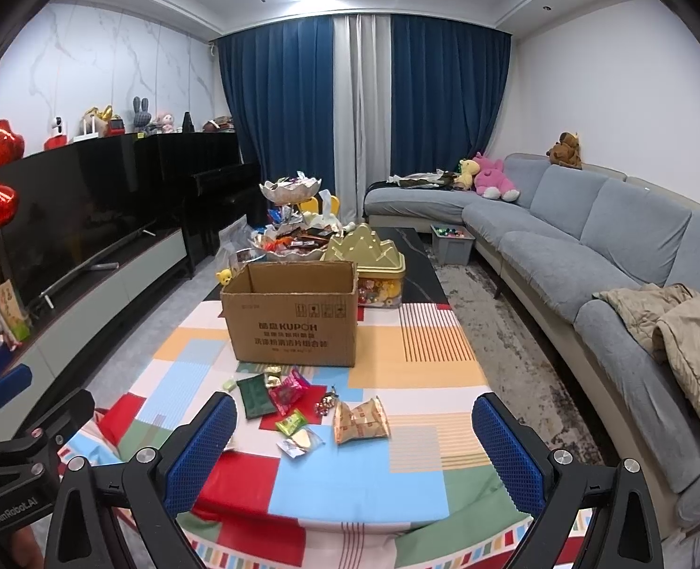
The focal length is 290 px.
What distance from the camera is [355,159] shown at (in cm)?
270.0

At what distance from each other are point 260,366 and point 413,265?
61.3 cm

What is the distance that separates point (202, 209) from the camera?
2001 mm

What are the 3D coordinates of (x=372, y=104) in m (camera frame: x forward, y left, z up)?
(2.475, -0.213, 1.796)

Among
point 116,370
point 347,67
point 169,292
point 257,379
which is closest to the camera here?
point 257,379

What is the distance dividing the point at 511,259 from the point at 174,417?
1.397m

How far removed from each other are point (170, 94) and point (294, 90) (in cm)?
121.1

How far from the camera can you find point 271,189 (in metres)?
0.849

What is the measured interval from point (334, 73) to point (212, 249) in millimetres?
2054

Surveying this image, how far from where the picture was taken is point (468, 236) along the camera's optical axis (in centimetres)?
189.6

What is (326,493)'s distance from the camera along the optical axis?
29.7 centimetres

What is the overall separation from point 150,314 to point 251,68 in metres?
2.580

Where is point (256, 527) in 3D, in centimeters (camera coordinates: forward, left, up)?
(28.2, 13.3, -33.4)

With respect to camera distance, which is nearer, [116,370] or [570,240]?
[116,370]

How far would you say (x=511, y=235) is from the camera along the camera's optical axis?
1.290m

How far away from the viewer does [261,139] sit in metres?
2.642

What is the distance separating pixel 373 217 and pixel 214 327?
5.709ft

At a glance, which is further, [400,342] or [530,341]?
[530,341]

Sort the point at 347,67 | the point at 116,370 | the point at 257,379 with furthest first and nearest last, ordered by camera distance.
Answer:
1. the point at 347,67
2. the point at 116,370
3. the point at 257,379

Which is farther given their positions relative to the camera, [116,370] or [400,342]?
[116,370]

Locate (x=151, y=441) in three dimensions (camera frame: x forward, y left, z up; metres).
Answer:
(0.343, 0.332, -0.250)

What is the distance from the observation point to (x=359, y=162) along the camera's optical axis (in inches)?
106.44

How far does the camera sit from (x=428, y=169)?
2747 mm
